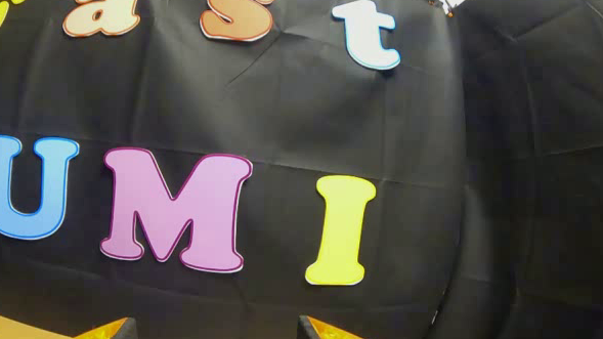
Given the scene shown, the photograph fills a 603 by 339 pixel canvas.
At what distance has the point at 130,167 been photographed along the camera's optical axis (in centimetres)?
70.4

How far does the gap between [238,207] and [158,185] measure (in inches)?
7.87

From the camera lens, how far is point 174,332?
0.709 metres

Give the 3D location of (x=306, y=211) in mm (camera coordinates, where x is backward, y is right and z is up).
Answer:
(-805, 15, -116)

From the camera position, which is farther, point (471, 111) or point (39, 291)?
point (471, 111)

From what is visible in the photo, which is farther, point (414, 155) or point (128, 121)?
point (414, 155)

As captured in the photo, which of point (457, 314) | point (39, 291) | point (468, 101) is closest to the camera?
point (39, 291)

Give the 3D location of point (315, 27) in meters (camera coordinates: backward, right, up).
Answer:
(-0.878, 0.064, 0.465)

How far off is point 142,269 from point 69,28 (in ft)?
2.647

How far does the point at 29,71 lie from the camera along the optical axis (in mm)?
637

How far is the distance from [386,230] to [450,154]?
13.66 inches

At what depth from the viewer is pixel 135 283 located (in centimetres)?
69.0

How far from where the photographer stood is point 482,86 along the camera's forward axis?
3.126 ft

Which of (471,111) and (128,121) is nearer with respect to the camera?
(128,121)

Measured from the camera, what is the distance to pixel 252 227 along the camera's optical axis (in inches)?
30.16

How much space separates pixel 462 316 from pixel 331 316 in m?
0.430

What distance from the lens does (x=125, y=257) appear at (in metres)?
0.685

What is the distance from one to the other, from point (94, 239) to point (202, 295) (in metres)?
0.317

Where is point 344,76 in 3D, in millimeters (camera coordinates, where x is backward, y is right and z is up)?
(-875, 129, 288)

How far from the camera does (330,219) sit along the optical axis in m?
0.817

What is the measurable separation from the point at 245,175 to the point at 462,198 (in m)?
0.678

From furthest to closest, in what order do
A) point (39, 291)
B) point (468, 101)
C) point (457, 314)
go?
1. point (468, 101)
2. point (457, 314)
3. point (39, 291)

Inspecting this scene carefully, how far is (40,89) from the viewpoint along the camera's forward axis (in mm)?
648
